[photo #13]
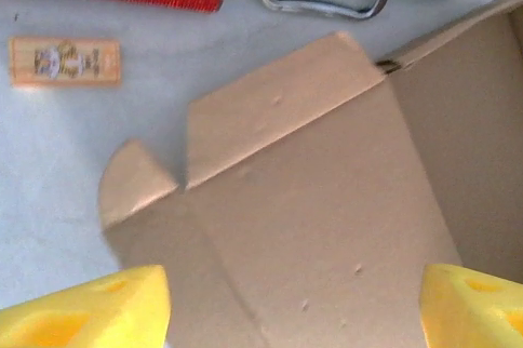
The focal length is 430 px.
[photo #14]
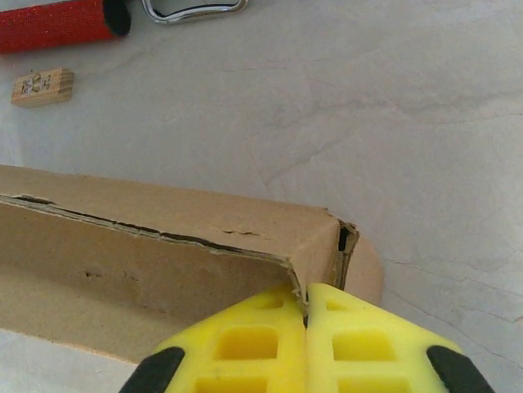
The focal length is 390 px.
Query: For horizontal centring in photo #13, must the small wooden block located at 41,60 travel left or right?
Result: right
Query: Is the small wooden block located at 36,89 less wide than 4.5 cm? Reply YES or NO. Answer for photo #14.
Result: YES
